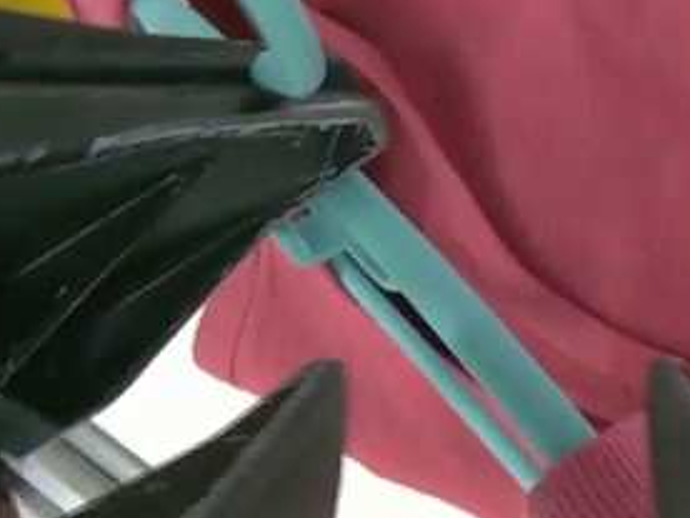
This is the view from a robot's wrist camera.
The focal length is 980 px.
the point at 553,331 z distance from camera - 28.2cm
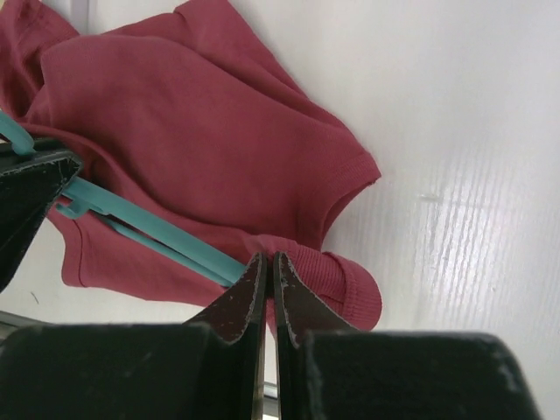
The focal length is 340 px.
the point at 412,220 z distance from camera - 24.8cm
